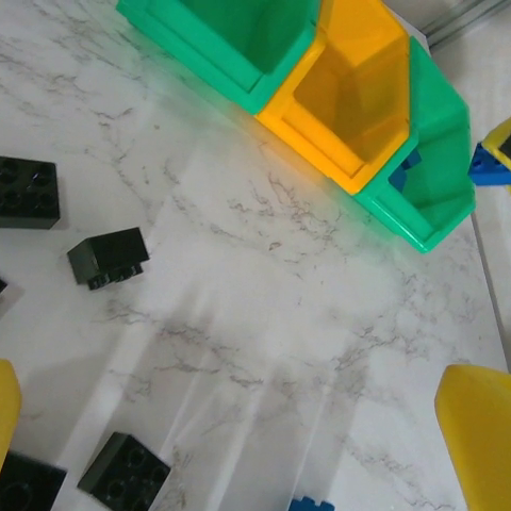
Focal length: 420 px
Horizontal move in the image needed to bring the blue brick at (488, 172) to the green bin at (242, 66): left.
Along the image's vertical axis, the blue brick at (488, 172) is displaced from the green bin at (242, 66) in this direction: down.
